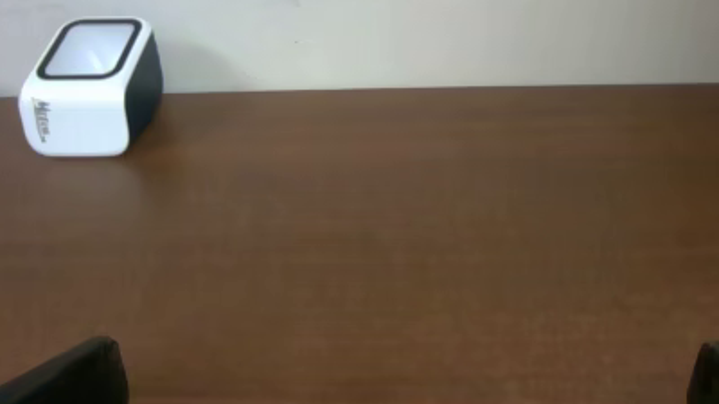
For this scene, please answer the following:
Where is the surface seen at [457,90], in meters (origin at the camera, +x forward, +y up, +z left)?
(0.616, 0.120, -0.106)

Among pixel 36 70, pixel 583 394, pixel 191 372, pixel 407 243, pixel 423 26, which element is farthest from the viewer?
pixel 423 26

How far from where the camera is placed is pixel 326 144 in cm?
52.7

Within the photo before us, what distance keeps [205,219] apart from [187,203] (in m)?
0.03

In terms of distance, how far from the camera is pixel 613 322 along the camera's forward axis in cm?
33.1

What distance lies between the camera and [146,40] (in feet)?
1.78

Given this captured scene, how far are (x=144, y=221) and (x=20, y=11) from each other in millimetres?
319

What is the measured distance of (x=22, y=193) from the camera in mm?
482

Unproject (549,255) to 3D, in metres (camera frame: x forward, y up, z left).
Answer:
(0.385, -0.036, -0.127)

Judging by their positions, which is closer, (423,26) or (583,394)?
(583,394)

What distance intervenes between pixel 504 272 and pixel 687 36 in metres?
0.39

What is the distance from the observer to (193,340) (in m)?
0.34

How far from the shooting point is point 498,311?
13.59 inches

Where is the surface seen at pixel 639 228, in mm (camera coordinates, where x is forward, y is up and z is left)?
(402, -19, -199)

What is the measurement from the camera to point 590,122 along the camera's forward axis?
0.54 meters

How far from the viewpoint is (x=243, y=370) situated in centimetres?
32.1

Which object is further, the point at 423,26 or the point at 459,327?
the point at 423,26

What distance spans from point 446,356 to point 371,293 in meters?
0.07

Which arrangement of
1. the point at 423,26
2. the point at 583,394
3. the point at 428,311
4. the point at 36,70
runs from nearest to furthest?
the point at 583,394 → the point at 428,311 → the point at 36,70 → the point at 423,26

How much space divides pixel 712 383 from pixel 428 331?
0.829 ft

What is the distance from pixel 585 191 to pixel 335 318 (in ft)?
0.75

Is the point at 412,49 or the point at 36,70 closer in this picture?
the point at 36,70

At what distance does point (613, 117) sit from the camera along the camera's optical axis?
0.55 m
